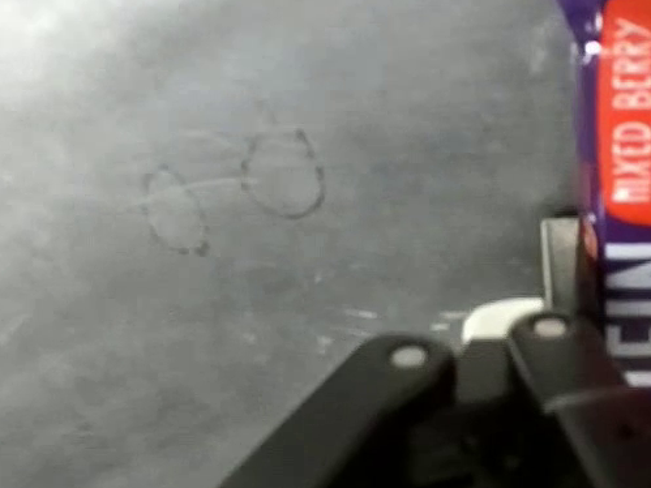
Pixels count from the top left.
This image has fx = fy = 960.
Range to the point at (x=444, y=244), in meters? 0.167 m
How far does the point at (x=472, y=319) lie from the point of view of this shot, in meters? 0.170 m
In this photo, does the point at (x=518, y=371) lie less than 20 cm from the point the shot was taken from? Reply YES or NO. YES
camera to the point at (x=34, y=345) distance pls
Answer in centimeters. 19.9 cm
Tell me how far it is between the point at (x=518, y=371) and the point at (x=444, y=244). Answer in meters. 0.050 m
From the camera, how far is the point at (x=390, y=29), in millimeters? 152 mm
